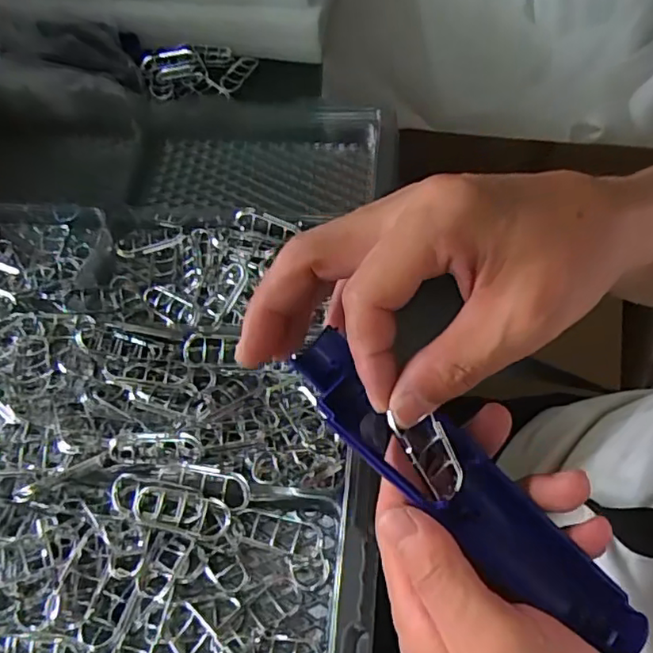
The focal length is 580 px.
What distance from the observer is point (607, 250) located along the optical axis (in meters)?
0.22

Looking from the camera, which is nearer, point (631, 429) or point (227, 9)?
point (631, 429)

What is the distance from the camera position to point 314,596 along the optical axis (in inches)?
12.41

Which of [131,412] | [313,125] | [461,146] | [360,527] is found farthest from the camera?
[461,146]

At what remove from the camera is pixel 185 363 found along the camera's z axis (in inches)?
15.19

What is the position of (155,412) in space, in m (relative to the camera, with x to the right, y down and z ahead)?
(-0.103, 0.052, 0.353)

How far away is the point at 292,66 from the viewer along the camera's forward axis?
58.2 centimetres

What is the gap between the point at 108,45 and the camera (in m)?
0.56

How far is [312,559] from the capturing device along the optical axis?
1.062ft

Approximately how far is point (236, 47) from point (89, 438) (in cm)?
41.6

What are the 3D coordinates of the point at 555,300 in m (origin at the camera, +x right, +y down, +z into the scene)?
(0.082, -0.009, 0.206)

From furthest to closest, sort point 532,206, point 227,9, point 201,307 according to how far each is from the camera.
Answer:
point 227,9
point 201,307
point 532,206

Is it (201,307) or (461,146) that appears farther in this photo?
(461,146)

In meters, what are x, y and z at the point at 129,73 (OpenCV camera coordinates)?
(-0.180, -0.232, 0.550)

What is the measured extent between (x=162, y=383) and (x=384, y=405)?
0.19 metres

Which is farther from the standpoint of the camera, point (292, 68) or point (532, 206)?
point (292, 68)

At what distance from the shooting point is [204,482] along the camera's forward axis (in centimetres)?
33.6

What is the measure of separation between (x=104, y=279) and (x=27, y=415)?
129 mm

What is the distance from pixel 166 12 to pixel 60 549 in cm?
49.4

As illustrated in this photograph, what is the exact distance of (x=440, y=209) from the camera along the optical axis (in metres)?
0.21

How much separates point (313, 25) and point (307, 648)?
0.51m

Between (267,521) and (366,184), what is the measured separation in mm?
272

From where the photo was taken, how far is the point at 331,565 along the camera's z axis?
32.1 cm
